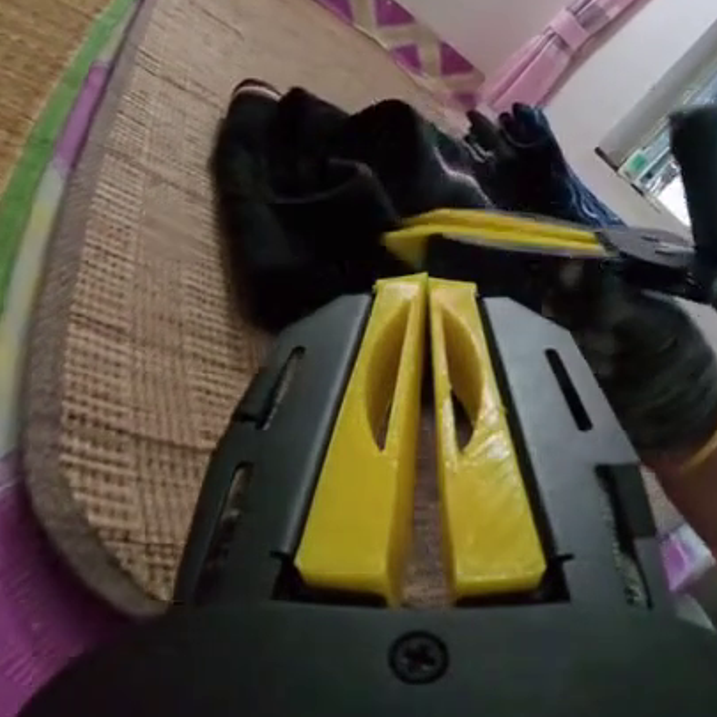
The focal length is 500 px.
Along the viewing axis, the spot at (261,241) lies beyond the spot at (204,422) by 76 millimeters.
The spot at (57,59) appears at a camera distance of 282 millimeters.
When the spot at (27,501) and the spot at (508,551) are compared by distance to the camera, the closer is the spot at (508,551).
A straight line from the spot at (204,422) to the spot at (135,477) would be 47 millimeters long.
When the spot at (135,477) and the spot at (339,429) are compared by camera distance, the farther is the spot at (135,477).
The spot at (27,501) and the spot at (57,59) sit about 302 millimeters from each other.
